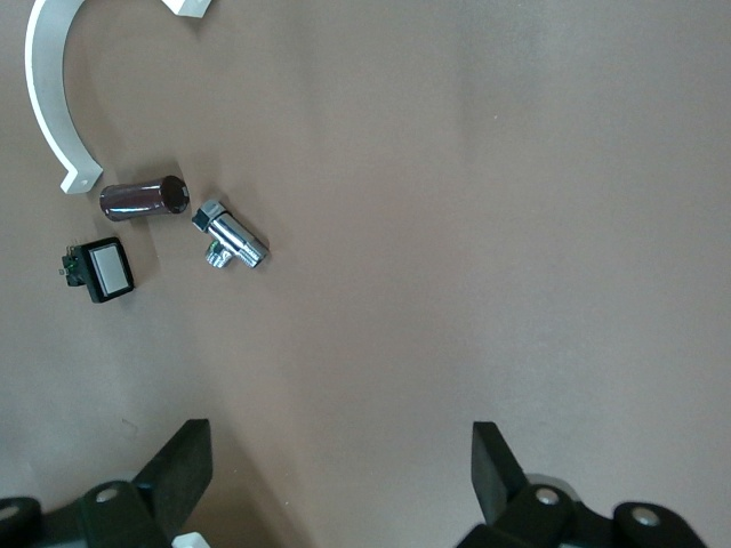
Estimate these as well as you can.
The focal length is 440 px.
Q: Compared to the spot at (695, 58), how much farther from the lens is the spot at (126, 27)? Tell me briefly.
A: About 3.3 inches further away.
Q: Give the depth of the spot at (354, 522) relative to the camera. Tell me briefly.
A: 16.2 inches.
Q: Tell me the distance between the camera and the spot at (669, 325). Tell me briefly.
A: It's roughly 11.0 inches from the lens.
